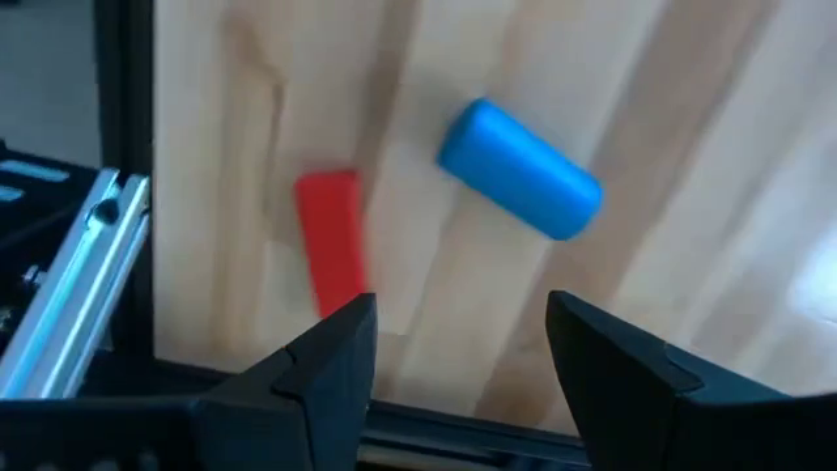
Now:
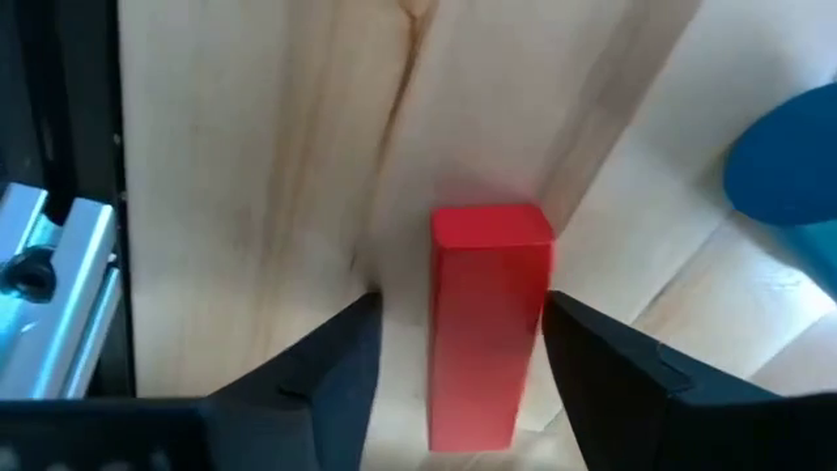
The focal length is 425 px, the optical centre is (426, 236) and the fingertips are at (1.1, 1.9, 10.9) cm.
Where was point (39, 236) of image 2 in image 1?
[113, 193]
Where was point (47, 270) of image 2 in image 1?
[116, 209]
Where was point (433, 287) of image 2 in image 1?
[302, 223]
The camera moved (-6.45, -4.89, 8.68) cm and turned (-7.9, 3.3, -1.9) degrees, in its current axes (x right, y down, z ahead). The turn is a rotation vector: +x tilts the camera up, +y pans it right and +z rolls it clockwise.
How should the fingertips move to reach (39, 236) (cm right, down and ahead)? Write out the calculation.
Same point in image 1: (113, 193)
Lens distortion: small
With the camera's turn undone = (113, 193) rotated by (7.9, -3.3, 1.9) degrees = (67, 117)
Shift in y = 117 − 236 = -119 px
Pixels from centre = 117 − 236 = -119 px
Depth = (focal length × move down − pixels from centre × move ahead) ÷ shift = (425 × (-4.89) − (-119) × 8.68) ÷ (-119) = (-2078.25 − (-1032.92)) ÷ (-119) = -1045.33 ÷ (-119) = 8.8 cm
Right of the camera = (x − centre x) × depth ÷ focal length = (39 − 426) × 8.8 ÷ 425 = -8.0 cm
Down from the camera = (y − centre y) × depth ÷ focal length = (236 − 236) × 8.8 ÷ 425 = 0.0 cm
Offset = (right, down, depth) − fingertips = (-8.0, 0.0, 8.8) − (1.1, 1.9, 10.9) = (-9.1, -1.9, -2.1) cm
Is that point where the fingertips would close? no
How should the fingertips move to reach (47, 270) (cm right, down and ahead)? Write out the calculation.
Same point in image 1: (116, 209)
Lens distortion: small
With the camera's turn undone = (116, 209) rotated by (7.9, -3.3, 1.9) degrees = (72, 135)
Shift in y = 135 − 270 = -135 px
Pixels from centre = 135 − 236 = -101 px
Depth = (focal length × move down − pixels from centre × move ahead) ÷ shift = (425 × (-4.89) − (-101) × 8.68) ÷ (-135) = (-2078.25 − (-876.68)) ÷ (-135) = -1201.57 ÷ (-135) = 8.9 cm
Right of the camera = (x − centre x) × depth ÷ focal length = (47 − 426) × 8.9 ÷ 425 = -7.9 cm
Down from the camera = (y − centre y) × depth ÷ focal length = (270 − 236) × 8.9 ÷ 425 = 0.7 cm
Offset = (right, down, depth) − fingertips = (-7.9, 0.7, 8.9) − (1.1, 1.9, 10.9) = (-9.0, -1.2, -2.0) cm
Is that point where the fingertips would close? no
